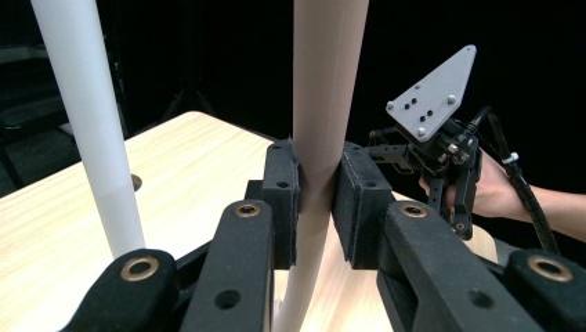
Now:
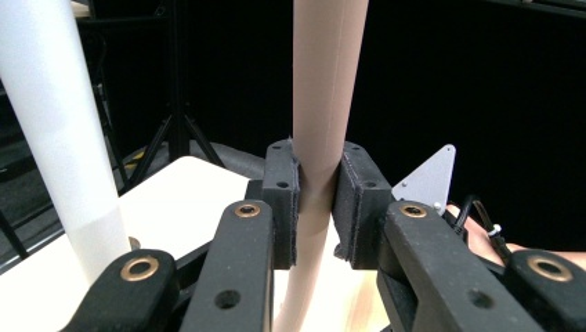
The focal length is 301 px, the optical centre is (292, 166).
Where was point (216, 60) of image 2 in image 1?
[229, 35]
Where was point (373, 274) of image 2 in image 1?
hidden
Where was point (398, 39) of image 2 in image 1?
[416, 12]
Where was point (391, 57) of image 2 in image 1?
[408, 32]
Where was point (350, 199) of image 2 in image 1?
on the gripper
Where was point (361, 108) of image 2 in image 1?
[374, 86]
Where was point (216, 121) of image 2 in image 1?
[227, 98]
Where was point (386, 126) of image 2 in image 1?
hidden
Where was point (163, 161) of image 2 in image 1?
hidden
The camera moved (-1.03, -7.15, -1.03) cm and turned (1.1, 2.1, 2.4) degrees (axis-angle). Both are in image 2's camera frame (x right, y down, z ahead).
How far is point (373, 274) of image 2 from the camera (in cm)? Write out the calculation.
Match in image 1: hidden, so can't triangulate
Depth by eye: about 46.0 cm
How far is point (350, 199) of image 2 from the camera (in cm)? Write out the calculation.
Match in image 1: it moves with the camera, so can't triangulate
Depth by eye: about 8.7 cm
